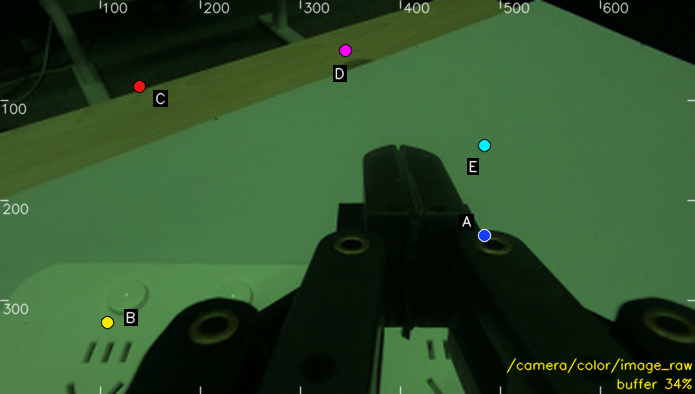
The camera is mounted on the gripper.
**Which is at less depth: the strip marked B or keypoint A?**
keypoint A

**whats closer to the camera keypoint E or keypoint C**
keypoint E

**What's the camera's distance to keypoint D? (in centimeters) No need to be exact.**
roughly 42cm

